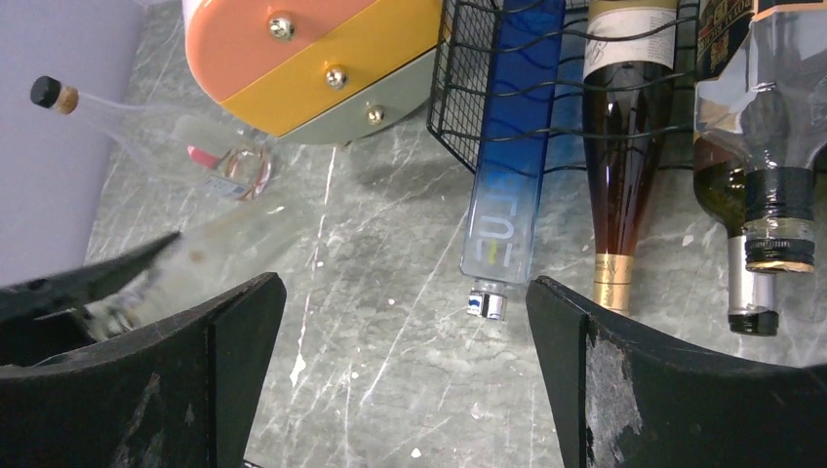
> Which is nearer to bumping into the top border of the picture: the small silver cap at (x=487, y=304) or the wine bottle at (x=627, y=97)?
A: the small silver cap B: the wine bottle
B
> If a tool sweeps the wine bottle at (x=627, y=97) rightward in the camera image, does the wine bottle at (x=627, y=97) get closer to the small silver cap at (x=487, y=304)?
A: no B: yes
A
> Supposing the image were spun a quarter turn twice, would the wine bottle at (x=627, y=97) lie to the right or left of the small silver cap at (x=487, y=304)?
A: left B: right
A
